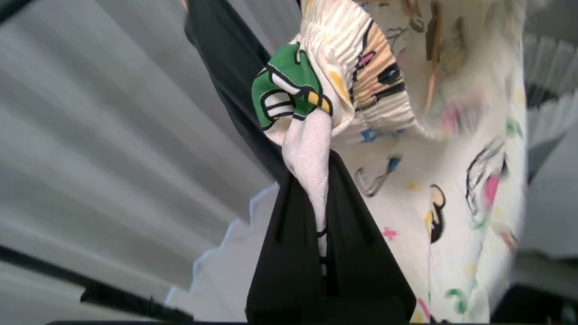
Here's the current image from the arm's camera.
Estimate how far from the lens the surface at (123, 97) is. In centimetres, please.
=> 98.6 centimetres
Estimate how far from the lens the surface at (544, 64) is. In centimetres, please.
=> 77.7 centimetres
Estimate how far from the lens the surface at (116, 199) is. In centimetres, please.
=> 109.6 centimetres
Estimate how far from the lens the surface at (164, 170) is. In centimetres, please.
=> 117.6 centimetres
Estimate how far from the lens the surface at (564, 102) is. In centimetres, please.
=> 64.4 centimetres
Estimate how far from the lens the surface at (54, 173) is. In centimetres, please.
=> 94.1 centimetres
